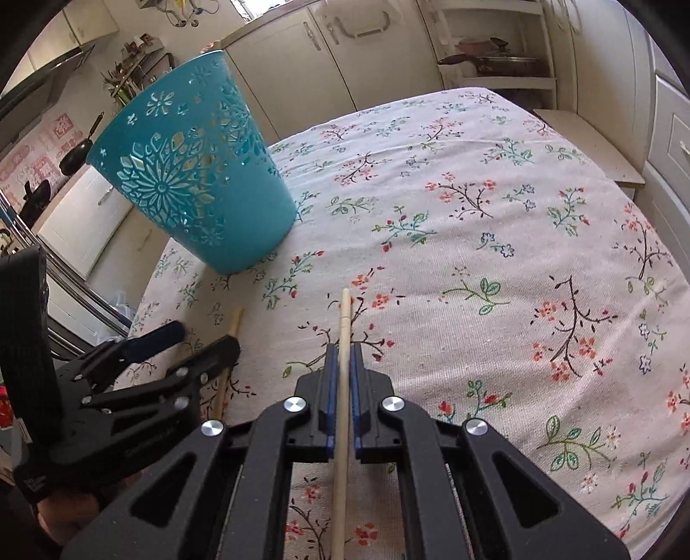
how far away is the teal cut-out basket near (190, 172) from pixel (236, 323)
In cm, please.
10.6 centimeters.

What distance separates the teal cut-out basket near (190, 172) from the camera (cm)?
13.1 centimeters.

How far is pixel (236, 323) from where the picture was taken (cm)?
17.4 centimeters.

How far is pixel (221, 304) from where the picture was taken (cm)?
19.4 centimeters.

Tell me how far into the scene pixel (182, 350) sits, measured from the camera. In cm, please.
18.2 centimeters.

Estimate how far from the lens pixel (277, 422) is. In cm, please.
6.9 centimeters.

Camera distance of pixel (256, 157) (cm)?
16.5 centimeters.

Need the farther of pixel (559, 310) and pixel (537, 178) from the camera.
Pixel (537, 178).

